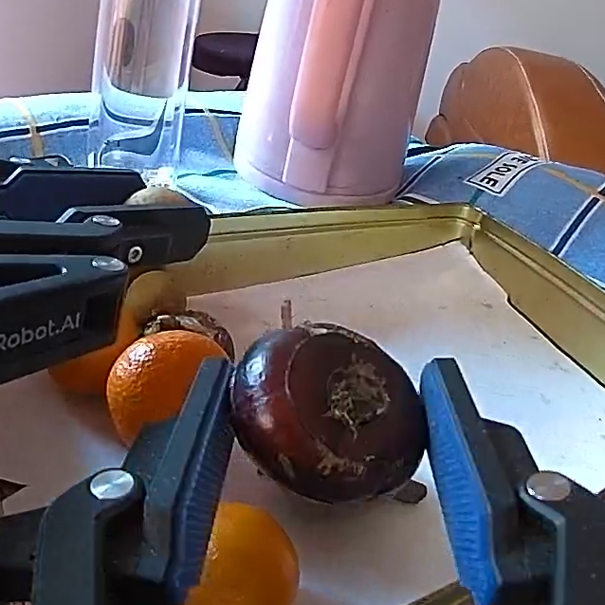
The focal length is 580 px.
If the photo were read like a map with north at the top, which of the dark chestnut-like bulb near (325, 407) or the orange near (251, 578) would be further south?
the orange
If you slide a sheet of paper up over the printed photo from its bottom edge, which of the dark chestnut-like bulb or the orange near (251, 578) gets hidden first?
the orange
